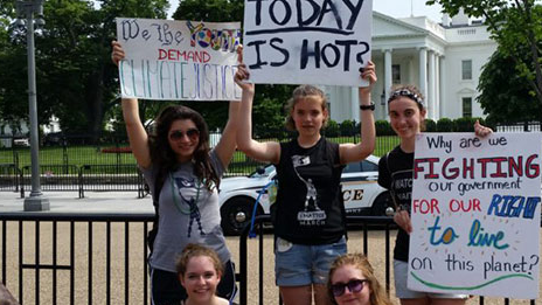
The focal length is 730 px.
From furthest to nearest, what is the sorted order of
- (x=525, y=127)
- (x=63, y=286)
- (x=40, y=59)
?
(x=40, y=59) → (x=525, y=127) → (x=63, y=286)

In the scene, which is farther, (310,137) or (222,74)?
(222,74)

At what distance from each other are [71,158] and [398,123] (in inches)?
1212

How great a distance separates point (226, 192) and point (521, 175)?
998cm

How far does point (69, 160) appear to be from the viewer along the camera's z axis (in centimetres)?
3340

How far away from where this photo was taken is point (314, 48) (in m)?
3.92

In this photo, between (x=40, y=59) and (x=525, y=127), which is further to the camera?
(x=40, y=59)

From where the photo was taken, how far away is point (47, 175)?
100 feet

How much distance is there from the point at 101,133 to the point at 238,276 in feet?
87.4

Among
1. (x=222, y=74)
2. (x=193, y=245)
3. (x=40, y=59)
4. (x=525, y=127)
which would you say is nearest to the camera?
(x=193, y=245)

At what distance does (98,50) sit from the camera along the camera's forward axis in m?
61.1

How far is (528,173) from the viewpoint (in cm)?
354

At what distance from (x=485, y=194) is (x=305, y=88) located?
1.06 meters

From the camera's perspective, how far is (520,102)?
4460 centimetres

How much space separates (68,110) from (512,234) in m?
63.7

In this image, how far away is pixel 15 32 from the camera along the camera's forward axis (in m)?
63.3

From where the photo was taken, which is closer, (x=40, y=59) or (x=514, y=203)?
(x=514, y=203)

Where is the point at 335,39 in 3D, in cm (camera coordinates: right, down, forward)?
(35, -60, 390)

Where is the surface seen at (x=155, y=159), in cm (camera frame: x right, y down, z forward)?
(-58, 4, 381)

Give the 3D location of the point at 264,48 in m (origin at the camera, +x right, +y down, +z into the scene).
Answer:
(-0.03, -0.56, 3.97)

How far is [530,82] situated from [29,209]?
1364cm

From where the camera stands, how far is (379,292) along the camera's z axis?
3327 mm

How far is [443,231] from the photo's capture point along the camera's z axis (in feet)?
11.9
